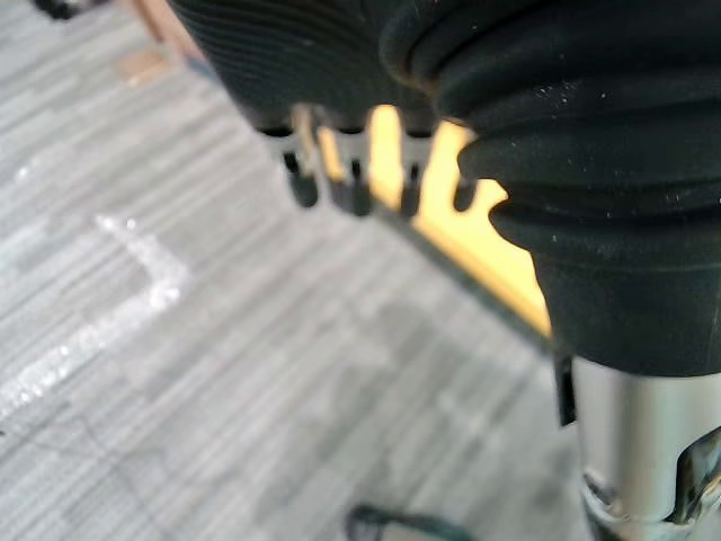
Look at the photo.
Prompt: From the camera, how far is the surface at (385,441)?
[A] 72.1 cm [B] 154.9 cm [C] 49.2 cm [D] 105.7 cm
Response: C

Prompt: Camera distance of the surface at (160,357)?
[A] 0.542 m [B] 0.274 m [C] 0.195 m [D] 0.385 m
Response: A

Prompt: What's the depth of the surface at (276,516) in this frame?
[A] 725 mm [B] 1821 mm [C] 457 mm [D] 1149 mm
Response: C

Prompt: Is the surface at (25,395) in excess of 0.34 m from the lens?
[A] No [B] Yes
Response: B

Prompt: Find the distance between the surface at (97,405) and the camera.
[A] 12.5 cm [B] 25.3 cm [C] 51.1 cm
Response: C

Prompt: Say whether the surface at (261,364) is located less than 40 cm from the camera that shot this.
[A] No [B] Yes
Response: A

